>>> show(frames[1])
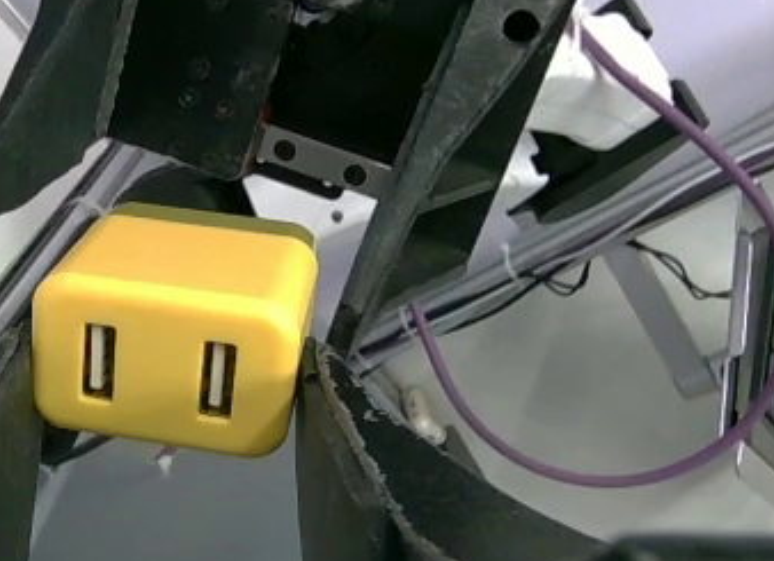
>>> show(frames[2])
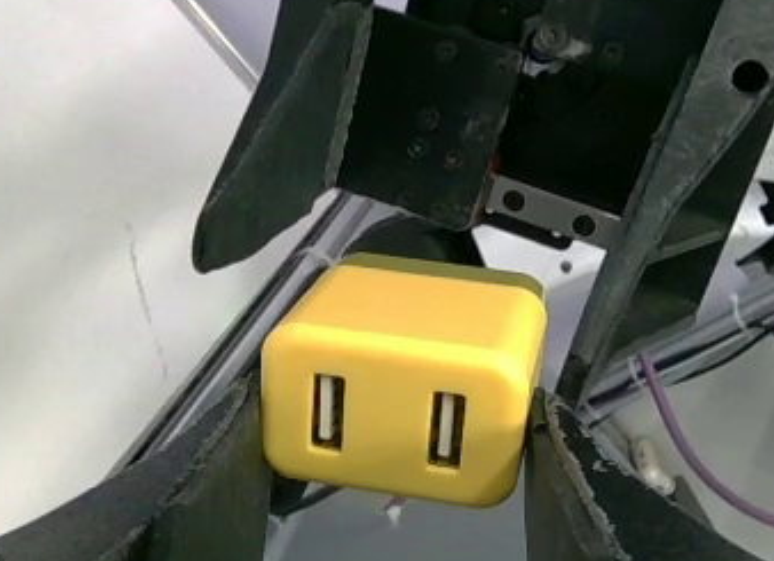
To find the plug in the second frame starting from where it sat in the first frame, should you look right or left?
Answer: right
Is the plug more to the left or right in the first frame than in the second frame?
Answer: left
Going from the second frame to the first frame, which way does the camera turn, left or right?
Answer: right
